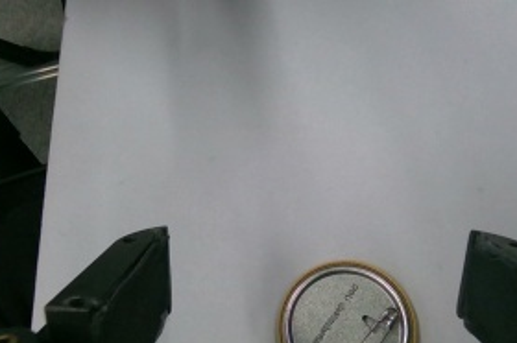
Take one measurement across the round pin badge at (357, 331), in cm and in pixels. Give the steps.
True span ≈ 4.4 cm
Opposite edges: (279, 331), (416, 331)
Apparent span = 416 - 279 = 137 px
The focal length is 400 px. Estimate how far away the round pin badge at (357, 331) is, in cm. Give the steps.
Distance = focal length · true span / apparent span = 400 · 4.4 / 137 = 12.8 cm
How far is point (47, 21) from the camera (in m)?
1.27
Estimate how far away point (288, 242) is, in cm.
14.9
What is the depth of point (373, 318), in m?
0.13
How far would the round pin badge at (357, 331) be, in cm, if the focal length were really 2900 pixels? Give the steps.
Distance = focal length · true span / apparent span = 2900 · 4.4 / 137 = 93.1 cm
